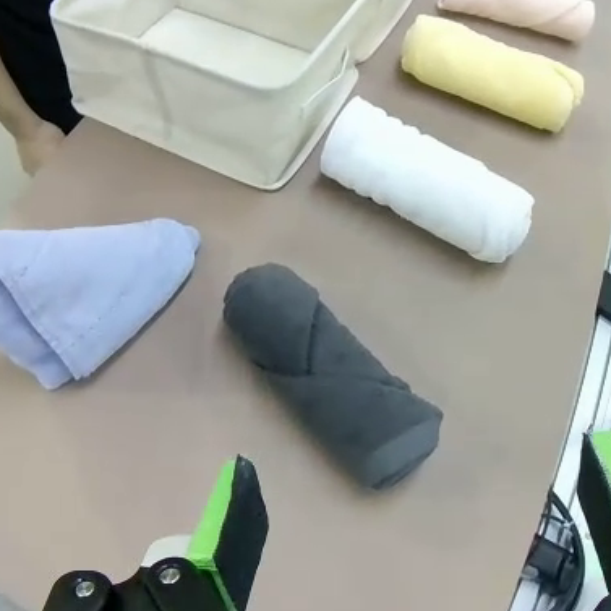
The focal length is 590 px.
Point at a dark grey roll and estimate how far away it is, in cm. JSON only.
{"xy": [329, 373], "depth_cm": 43.9}
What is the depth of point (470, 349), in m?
0.546
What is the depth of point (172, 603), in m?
0.088
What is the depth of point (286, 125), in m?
0.518
